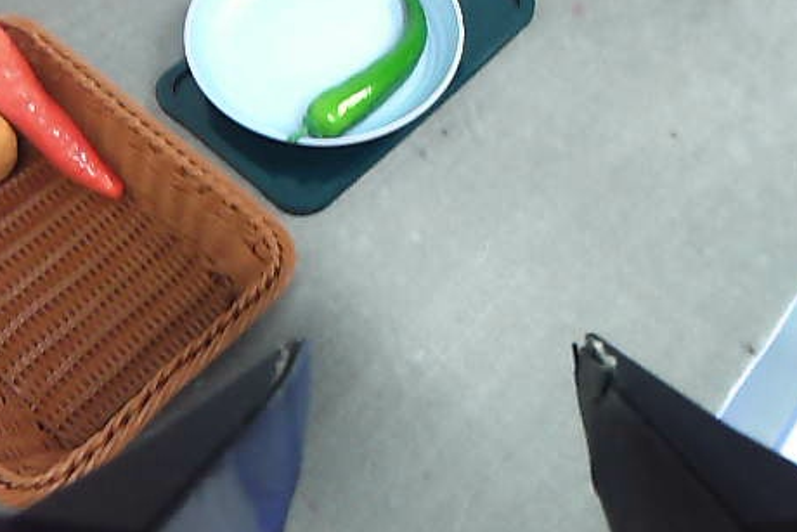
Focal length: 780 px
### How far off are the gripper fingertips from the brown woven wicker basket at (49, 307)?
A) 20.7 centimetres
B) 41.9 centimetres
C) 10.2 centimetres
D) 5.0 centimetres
B

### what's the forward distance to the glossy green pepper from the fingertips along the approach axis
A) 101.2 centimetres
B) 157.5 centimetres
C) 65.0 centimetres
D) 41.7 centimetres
D

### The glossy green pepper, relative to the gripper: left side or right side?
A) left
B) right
A

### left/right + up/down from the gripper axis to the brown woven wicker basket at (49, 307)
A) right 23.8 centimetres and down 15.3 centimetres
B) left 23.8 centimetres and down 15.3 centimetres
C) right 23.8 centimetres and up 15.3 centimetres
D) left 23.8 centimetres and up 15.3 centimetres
B

